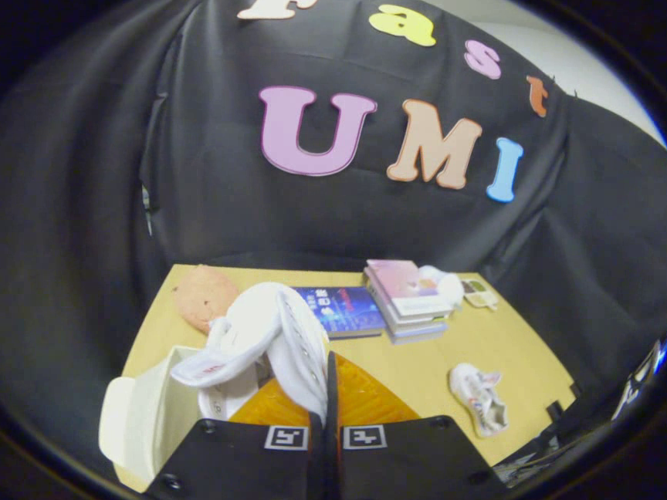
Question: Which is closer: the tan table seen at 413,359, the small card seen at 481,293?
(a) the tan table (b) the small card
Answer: a

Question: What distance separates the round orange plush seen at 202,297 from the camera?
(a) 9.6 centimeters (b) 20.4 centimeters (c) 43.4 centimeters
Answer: c

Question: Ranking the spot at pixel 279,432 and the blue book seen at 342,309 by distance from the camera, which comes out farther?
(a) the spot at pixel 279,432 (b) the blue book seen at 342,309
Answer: b

